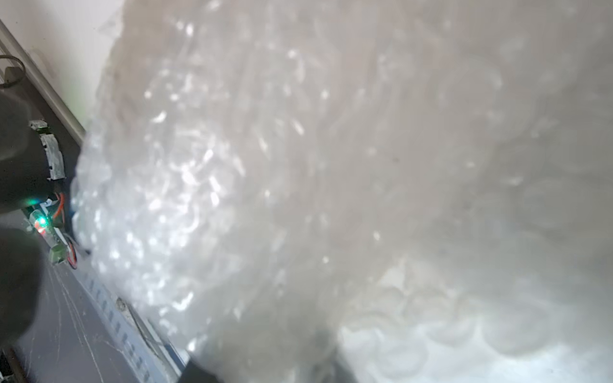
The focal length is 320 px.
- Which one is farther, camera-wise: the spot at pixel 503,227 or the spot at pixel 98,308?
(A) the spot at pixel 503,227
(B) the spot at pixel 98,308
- B
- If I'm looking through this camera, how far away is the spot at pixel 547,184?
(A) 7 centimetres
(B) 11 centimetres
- B
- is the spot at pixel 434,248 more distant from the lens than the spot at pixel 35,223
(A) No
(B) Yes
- A
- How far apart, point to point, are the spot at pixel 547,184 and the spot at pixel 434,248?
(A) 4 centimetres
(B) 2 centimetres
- A
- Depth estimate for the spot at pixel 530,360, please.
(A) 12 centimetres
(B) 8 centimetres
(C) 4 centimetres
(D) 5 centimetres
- A
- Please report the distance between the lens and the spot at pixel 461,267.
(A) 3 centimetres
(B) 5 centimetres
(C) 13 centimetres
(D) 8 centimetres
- C
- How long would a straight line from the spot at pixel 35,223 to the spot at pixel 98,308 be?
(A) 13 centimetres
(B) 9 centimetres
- B
